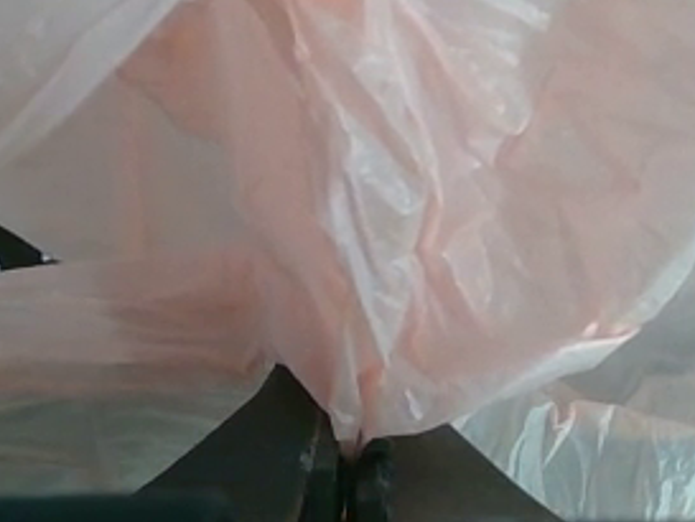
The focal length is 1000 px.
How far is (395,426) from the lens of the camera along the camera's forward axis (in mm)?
103

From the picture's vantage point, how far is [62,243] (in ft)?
0.598

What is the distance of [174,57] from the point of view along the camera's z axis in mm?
162

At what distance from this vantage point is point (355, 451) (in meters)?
0.097

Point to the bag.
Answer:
[388, 115]

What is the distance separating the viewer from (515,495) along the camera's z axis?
0.086 m

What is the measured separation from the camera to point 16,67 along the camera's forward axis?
15.7 cm

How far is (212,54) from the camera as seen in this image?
0.523ft

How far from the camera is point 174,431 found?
6.30 inches

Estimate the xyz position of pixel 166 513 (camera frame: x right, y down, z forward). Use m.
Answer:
(-0.006, 0.009, 0.036)
